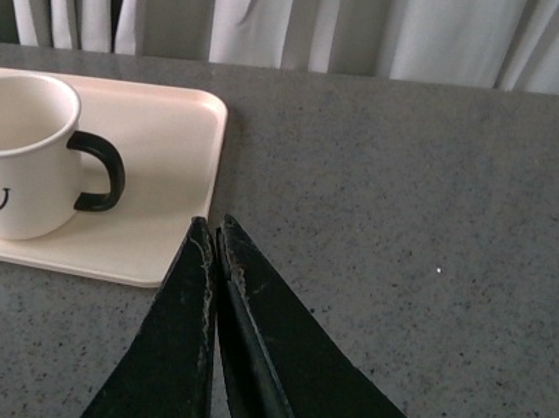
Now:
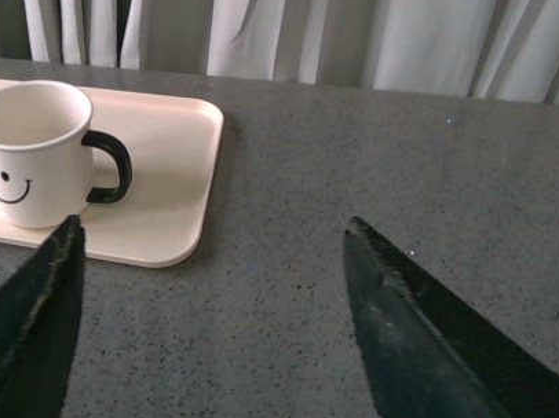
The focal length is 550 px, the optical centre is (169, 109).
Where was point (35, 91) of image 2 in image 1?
[16, 86]
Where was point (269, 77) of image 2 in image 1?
[276, 65]
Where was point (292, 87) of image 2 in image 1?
[302, 76]
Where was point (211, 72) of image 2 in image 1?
[213, 58]
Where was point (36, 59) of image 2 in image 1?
[24, 43]
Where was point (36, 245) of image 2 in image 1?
[17, 259]
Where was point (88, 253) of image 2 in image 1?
[75, 271]
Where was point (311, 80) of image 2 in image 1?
[323, 68]
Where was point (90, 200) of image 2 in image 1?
[78, 207]
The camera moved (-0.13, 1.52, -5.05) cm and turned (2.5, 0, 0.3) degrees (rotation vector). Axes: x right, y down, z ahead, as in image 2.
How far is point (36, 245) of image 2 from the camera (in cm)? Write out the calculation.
Same point in image 1: (17, 259)
Lens distortion: small
Without the rotation = (17, 259) rotated by (-2.5, 0, -0.3) degrees = (16, 286)
Parallax in y = 286 - 245 = 41 px
Pixels from centre = 286 - 109 = 177 px
Depth = (focal length * move down - pixels from centre * move ahead) / parallax = (550 * 1.52 - 177 * (-5.05)) / 41 = (836 - (-893.85)) / 41 = 1729.85 / 41 = 42.2 cm
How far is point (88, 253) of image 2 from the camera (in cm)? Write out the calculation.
Same point in image 1: (75, 271)
Lens distortion: small
Without the rotation = (75, 271) rotated by (-2.5, 0, -0.3) degrees = (75, 298)
Parallax in y = 298 - 253 = 45 px
Pixels from centre = 298 - 109 = 189 px
Depth = (focal length * move down - pixels from centre * move ahead) / parallax = (550 * 1.52 - 189 * (-5.05)) / 45 = (836 - (-954.45)) / 45 = 1790.45 / 45 = 39.8 cm
